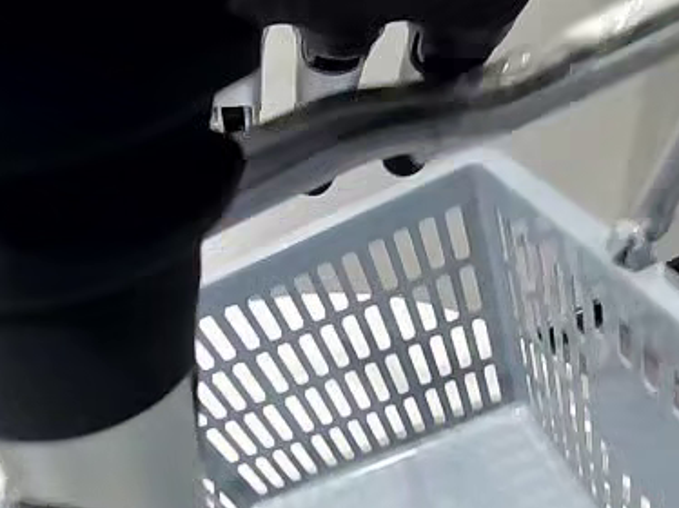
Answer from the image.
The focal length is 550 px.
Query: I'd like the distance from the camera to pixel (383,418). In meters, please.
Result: It's about 0.380 meters away.
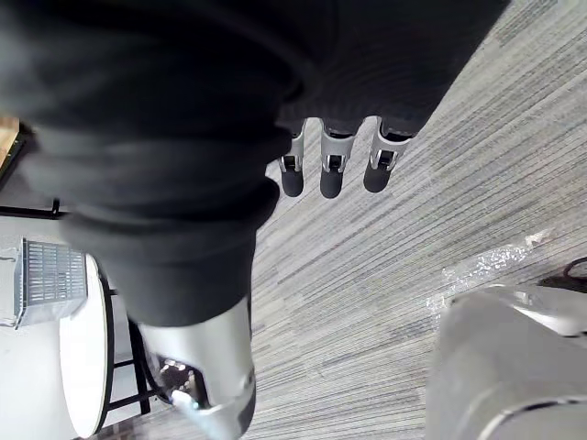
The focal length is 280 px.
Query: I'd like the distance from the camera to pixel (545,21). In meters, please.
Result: It's about 0.489 meters away.
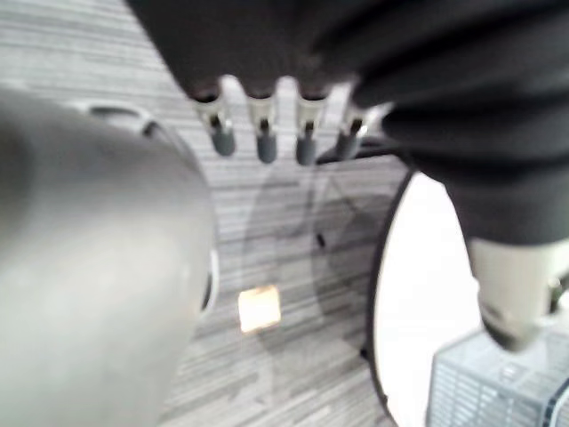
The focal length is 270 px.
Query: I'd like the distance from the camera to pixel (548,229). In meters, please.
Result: It's about 0.078 meters away.
